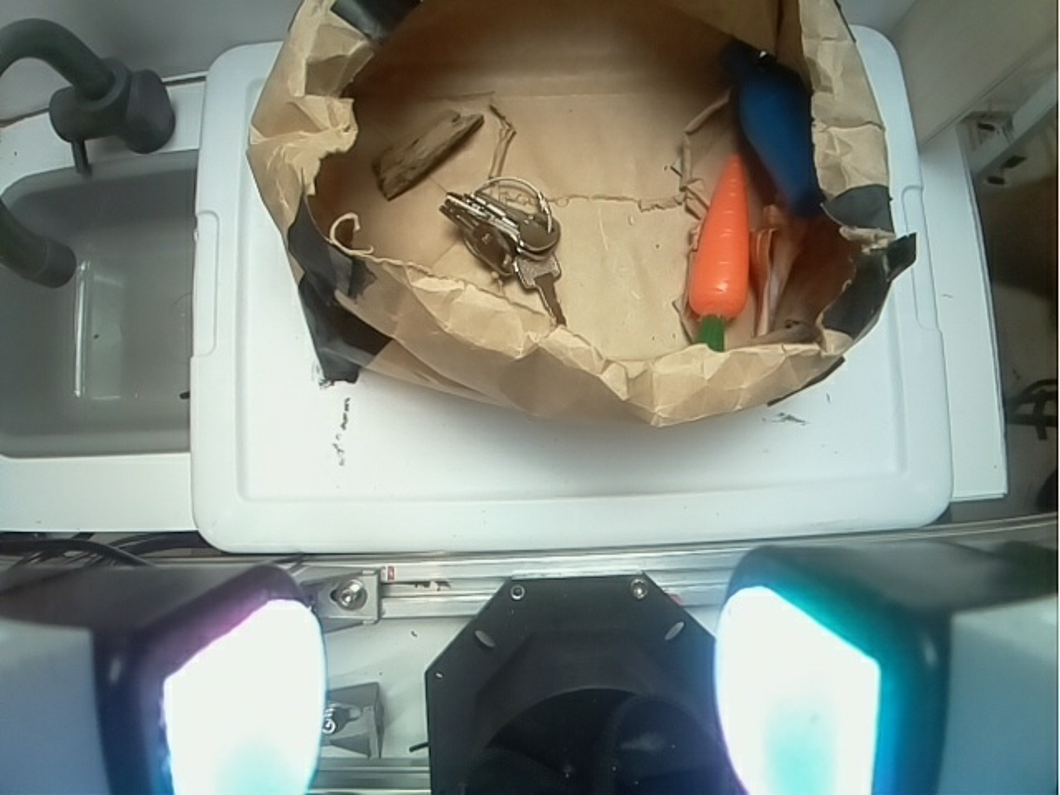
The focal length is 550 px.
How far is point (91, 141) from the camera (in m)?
0.312
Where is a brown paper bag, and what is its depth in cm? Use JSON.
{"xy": [497, 342], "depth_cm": 18.7}
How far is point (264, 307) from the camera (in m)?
0.299
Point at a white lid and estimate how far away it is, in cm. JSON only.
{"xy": [582, 481], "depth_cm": 28.7}
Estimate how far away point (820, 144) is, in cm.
20.0
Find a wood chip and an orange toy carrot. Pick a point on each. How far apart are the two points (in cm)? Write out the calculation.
Wood chip: pixel (428, 153), depth ≈ 30.0 cm
Orange toy carrot: pixel (724, 250), depth ≈ 27.4 cm
Gap in the image plane ≈ 16.6 cm
Depth gap = 30.0 - 27.4 = 2.6 cm
Distance = √(gap in the image plane² + depth gap²) = √(16.6² + 2.6²) = 16.8 cm
